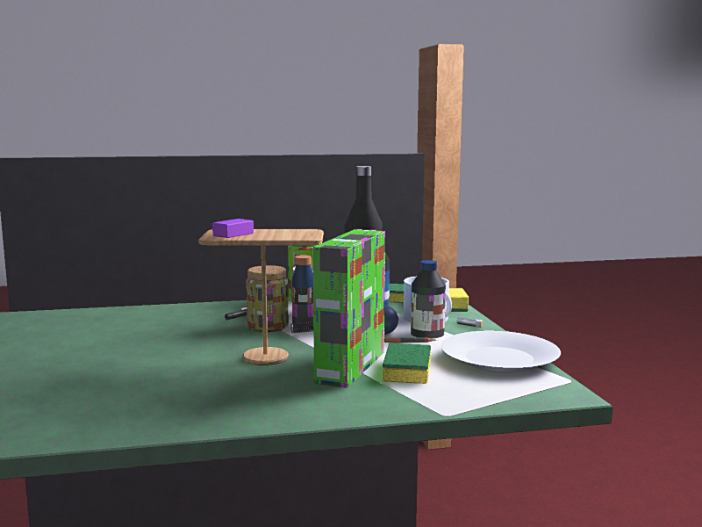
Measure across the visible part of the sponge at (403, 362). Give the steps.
Physical size ≈ 7.2 cm
Endpoints: (383, 362), (429, 364)
Size in the image = √((429 − 383)² + (364 − 362)²) = 46 px
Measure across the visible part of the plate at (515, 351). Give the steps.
Physical size ≈ 19.1 cm
Endpoints: (445, 351), (560, 351)
Size in the image = 560 − 445 = 115 px
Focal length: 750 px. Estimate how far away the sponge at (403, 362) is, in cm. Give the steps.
Depth = focal length × physical size / size in the image = 750 × 7.2 / 46 = 117.4 cm
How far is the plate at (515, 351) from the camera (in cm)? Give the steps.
Depth = focal length × physical size / size in the image = 750 × 19.1 / 115 = 124.6 cm
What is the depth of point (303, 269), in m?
1.415
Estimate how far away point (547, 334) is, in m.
4.438
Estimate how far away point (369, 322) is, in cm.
121.8
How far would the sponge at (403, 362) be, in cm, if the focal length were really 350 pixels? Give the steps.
Depth = focal length × physical size / size in the image = 350 × 7.2 / 46 = 54.8 cm
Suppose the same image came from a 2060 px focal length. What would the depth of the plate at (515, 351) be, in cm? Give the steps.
Depth = focal length × physical size / size in the image = 2060 × 19.1 / 115 = 342.1 cm
